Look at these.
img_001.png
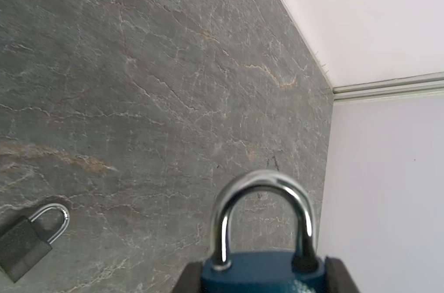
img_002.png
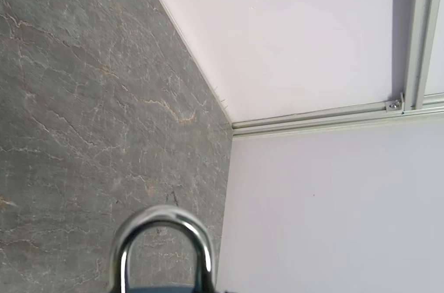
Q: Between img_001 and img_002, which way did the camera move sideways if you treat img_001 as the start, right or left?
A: right
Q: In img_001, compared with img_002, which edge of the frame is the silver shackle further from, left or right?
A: left
